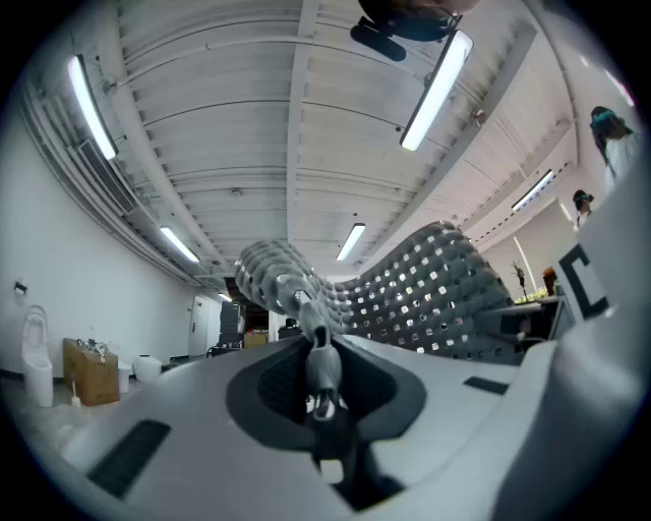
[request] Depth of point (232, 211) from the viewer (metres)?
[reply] 1.986 metres.
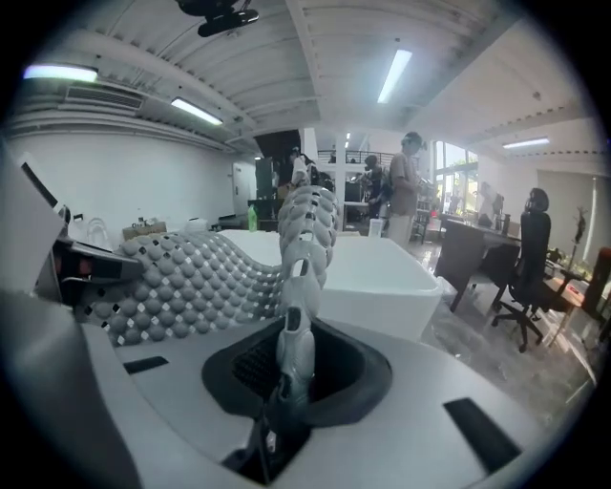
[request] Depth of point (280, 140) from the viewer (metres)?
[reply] 3.170 metres.
